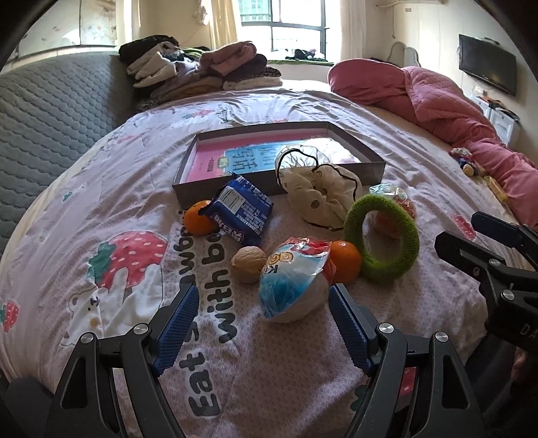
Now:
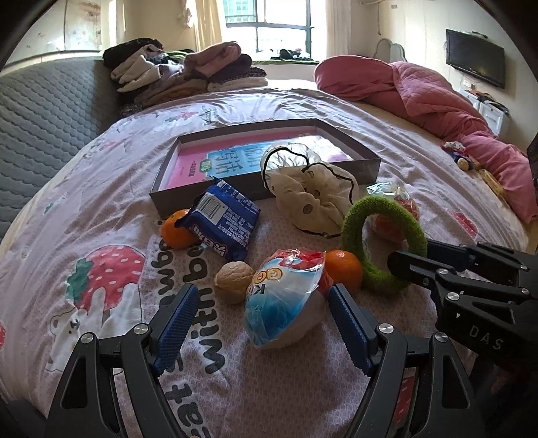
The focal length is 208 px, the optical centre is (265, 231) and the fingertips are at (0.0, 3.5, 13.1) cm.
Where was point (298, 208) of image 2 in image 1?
[306, 203]
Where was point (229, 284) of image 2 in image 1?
[245, 265]
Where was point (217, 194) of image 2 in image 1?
[236, 188]
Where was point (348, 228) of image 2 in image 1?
[349, 222]
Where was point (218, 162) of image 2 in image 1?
[235, 159]
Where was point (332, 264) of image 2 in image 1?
[335, 252]
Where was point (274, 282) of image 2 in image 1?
[286, 264]
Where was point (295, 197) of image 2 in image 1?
[304, 193]
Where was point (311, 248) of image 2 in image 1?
[318, 237]
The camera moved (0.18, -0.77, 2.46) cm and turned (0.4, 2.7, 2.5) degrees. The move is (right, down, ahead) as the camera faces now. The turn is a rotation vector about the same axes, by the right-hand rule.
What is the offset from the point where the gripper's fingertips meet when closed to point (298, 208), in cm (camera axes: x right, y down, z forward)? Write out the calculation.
Same point in image 1: (306, 203)
Lens distortion: small
With the camera's turn undone = (306, 203) rotated by (-0.4, -2.7, -2.5) degrees = (295, 203)
Shift in y = 203 - 208 = -5 px, too small to triangulate
Depth by eye ≈ 17.4 cm
Right of the camera = (x - centre x) * depth / focal length = (298 - 265) * 17.4 / 208 = 2.8 cm
Down from the camera = (y - centre y) * depth / focal length = (208 - 231) * 17.4 / 208 = -1.9 cm
From the fingertips = (right, down, depth) - fingertips = (2.8, -1.9, 17.4) - (0.0, 3.5, 13.1) = (2.8, -5.4, 4.3) cm
Would closing now pinch that exact spot? no
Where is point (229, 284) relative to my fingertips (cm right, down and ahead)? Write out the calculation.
Same point in image 1: (245, 265)
Lens distortion: too large to triangulate
Depth by eye ≈ 13.6 cm
Right of the camera = (x - centre x) * depth / focal length = (229 - 265) * 13.6 / 208 = -2.4 cm
Down from the camera = (y - centre y) * depth / focal length = (284 - 231) * 13.6 / 208 = 3.5 cm
From the fingertips = (right, down, depth) - fingertips = (-2.4, 3.5, 13.6) - (0.0, 3.5, 13.1) = (-2.4, 0.0, 0.5) cm
Would closing now pinch that exact spot? maybe
